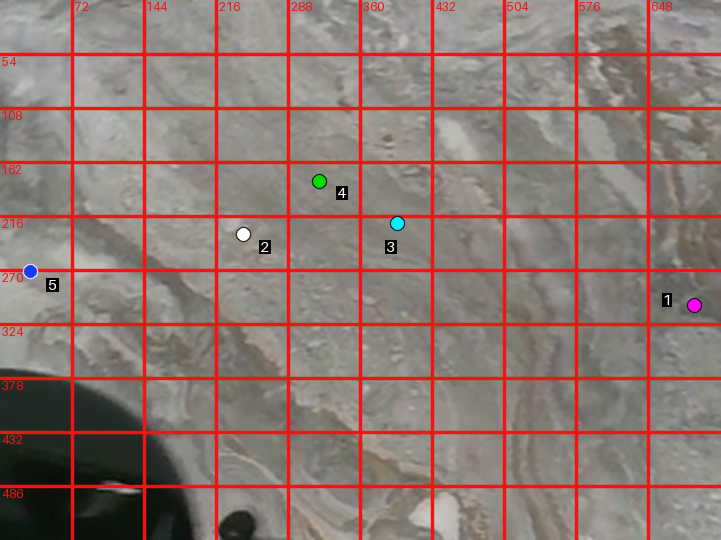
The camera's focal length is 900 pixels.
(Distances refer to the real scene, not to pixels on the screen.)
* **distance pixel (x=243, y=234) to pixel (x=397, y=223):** 3 inches
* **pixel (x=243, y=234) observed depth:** 17 inches
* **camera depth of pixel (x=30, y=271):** 18 inches
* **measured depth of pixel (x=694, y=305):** 14 inches
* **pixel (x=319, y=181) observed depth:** 17 inches
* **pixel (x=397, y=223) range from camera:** 16 inches
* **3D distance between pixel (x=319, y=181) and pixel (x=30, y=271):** 6 inches
